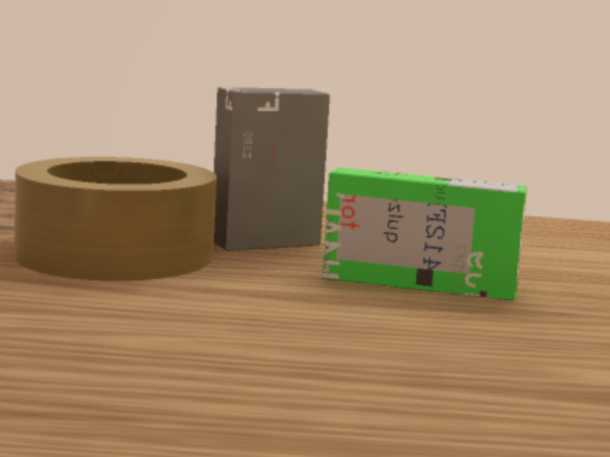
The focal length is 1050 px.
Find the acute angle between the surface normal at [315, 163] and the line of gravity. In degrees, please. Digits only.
90
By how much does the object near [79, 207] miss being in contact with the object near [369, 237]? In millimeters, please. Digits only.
66
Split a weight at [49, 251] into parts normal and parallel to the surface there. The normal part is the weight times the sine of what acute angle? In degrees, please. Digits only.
0
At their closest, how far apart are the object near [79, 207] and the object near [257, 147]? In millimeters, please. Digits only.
10
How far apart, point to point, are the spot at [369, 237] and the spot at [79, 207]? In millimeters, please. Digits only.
152
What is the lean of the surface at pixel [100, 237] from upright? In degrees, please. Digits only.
0
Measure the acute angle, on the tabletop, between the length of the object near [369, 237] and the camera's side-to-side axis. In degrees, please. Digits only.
15
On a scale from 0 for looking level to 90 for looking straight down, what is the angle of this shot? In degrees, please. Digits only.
12
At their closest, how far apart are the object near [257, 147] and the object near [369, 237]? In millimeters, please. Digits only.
55
